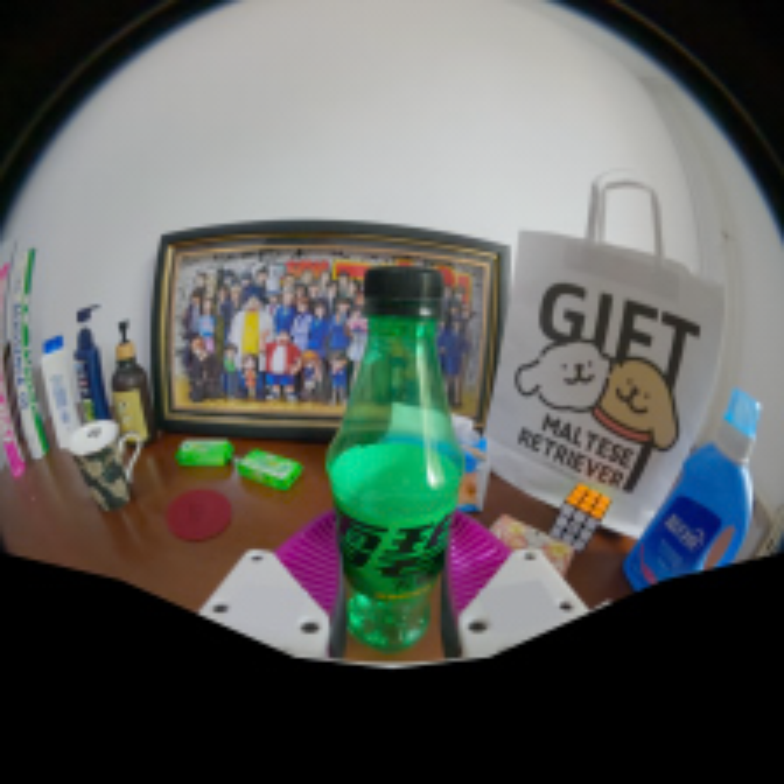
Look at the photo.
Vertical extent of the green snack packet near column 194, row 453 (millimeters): 24
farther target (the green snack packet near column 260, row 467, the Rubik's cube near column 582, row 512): green snack packet
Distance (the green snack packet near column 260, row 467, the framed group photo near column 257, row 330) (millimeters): 212
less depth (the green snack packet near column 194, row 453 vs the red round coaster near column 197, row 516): red round coaster
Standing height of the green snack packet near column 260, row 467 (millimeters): 24
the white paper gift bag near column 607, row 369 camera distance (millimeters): 298
